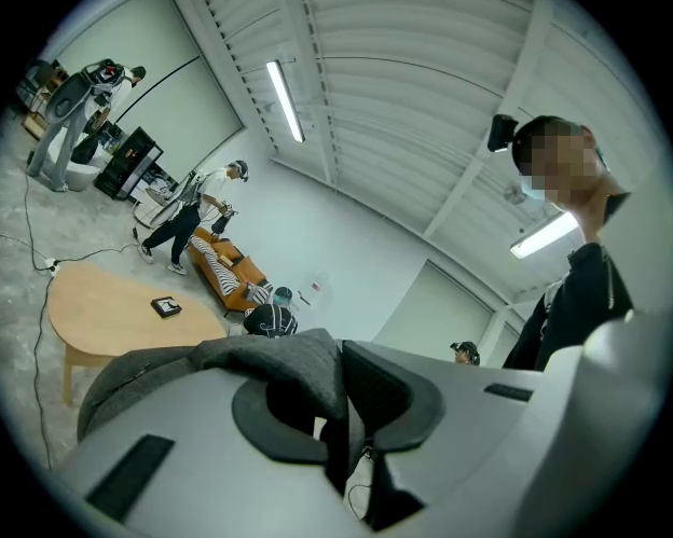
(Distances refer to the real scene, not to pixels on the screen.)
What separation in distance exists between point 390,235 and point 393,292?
92.6 centimetres

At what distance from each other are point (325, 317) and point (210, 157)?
3.693m

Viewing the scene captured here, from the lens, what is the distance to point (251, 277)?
2.346m

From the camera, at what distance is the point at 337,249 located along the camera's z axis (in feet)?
8.419

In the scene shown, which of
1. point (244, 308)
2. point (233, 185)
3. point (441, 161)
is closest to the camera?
point (441, 161)

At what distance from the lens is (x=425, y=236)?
228.3cm

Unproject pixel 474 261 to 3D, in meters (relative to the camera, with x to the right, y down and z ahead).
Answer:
(2.153, -0.109, 2.118)

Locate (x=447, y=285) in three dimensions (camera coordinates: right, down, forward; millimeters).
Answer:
(1753, 263, 2302)

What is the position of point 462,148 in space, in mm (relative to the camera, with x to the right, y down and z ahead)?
(1207, -1146, 1104)

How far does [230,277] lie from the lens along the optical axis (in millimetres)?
2040

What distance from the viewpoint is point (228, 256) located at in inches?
94.97

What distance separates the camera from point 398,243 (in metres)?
2.491

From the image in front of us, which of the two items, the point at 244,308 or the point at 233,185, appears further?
the point at 233,185

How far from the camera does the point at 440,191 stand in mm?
1699

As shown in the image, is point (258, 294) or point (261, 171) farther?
point (261, 171)

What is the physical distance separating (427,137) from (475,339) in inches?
113.12

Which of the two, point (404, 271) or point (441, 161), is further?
point (404, 271)

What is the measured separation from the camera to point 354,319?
2.230 m

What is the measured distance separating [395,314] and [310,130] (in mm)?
3169

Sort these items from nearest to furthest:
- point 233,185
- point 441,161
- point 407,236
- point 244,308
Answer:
point 441,161, point 244,308, point 407,236, point 233,185

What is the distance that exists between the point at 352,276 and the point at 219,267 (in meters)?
1.928

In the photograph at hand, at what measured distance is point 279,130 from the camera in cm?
255.0

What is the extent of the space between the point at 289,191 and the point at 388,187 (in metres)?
1.955
